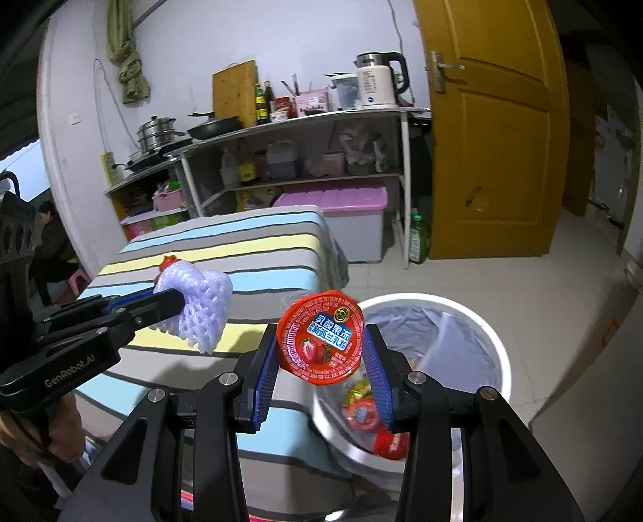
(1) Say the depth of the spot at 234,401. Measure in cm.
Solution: 7.0 cm, roughly.
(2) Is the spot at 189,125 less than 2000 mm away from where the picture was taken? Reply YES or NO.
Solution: YES.
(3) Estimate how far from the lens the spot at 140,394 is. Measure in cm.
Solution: Approximately 19.9 cm.
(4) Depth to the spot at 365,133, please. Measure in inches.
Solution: Roughly 40.8 in from the viewpoint.
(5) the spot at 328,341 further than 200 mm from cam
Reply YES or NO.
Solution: NO.
